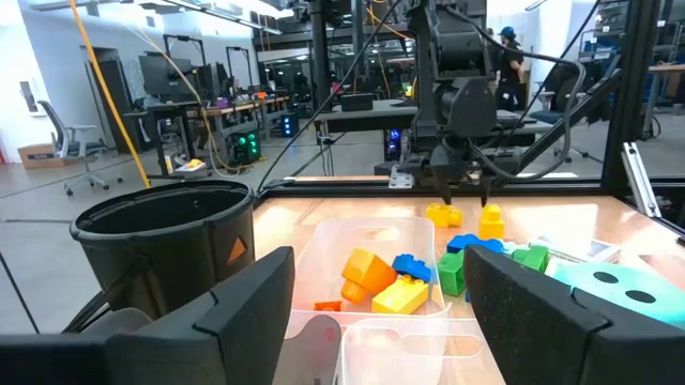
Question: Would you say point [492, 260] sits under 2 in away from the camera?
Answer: No

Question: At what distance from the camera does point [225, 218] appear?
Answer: About 13.1 in

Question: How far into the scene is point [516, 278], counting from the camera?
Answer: About 3.1 in

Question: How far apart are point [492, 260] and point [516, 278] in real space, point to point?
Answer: About 0.5 in

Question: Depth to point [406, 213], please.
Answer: About 26.6 in

